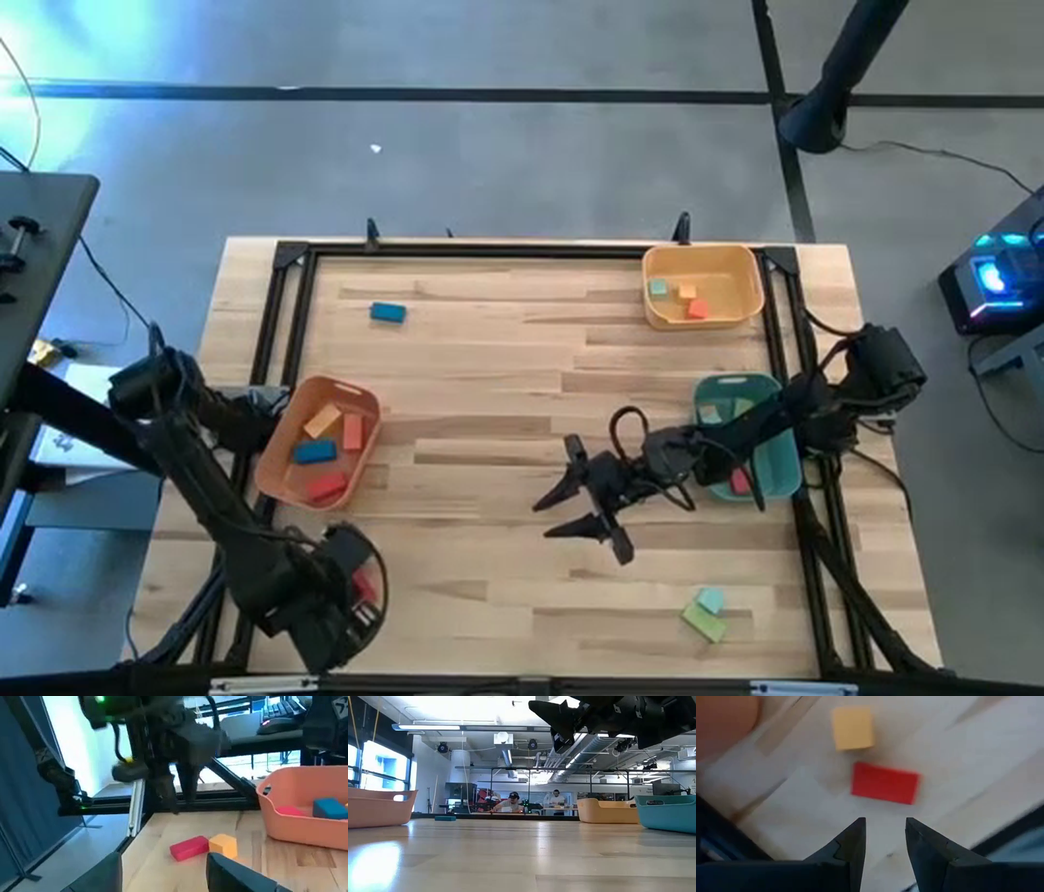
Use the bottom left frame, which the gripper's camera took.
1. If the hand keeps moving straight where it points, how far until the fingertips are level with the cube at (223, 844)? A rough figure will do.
0.24 metres
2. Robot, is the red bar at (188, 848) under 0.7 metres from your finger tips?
yes
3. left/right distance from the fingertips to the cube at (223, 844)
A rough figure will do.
0.10 metres right
